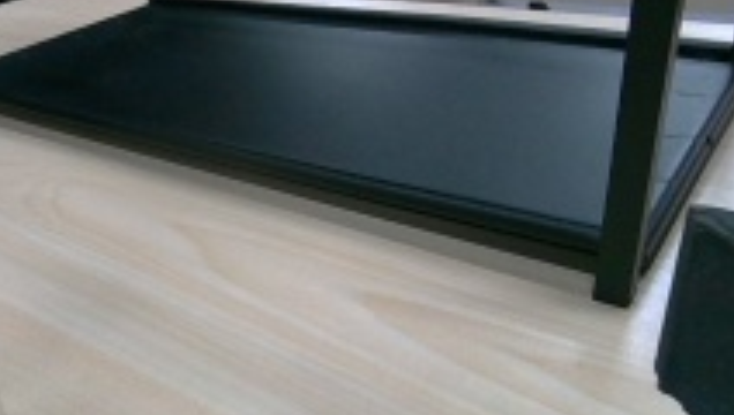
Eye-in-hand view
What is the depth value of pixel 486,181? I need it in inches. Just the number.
11.1
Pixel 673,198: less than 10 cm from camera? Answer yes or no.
no
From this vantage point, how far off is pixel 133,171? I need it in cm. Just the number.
30.7
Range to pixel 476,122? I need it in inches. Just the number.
13.1
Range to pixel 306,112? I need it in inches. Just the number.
13.6
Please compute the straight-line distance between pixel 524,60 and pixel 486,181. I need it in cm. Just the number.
13.8
